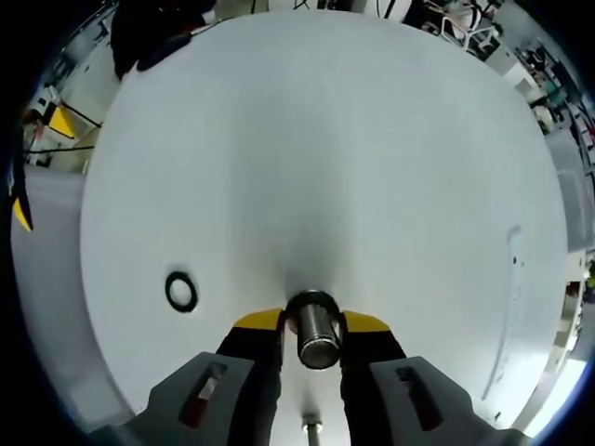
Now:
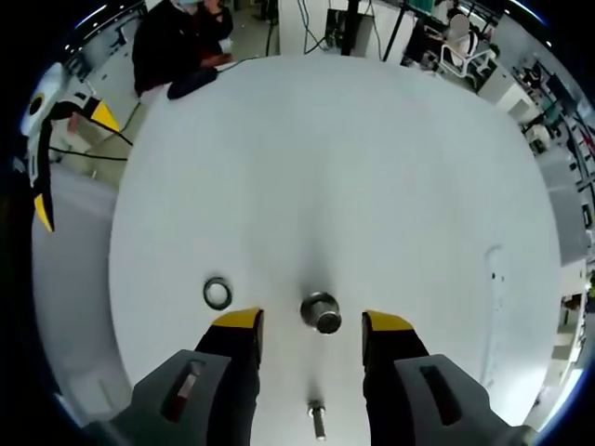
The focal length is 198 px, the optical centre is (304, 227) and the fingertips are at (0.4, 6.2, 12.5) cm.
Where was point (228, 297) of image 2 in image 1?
[193, 296]
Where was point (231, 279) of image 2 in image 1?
[195, 273]
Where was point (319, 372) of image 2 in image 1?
[313, 383]
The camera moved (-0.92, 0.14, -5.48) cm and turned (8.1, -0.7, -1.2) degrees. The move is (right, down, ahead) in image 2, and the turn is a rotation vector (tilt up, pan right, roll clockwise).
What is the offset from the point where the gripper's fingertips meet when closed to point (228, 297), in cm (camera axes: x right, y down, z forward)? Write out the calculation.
Match in image 1: (193, 296)
Lens distortion: too large to triangulate
Estimated depth: about 18.0 cm
Right of the camera: about -7.6 cm
Down from the camera: about 7.0 cm
Offset = (right, down, depth) - fingertips = (-7.6, 7.0, 18.0) - (0.4, 6.2, 12.5) = (-8.0, 0.8, 5.5) cm
Would closing now pinch that exact spot? no
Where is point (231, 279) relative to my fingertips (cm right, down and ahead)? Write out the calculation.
Match in image 1: (195, 273)
Lens distortion: too large to triangulate
Estimated depth: about 18.6 cm
Right of the camera: about -7.4 cm
Down from the camera: about 5.3 cm
Offset = (right, down, depth) - fingertips = (-7.4, 5.3, 18.6) - (0.4, 6.2, 12.5) = (-7.8, -0.9, 6.1) cm
Would closing now pinch that exact spot? no
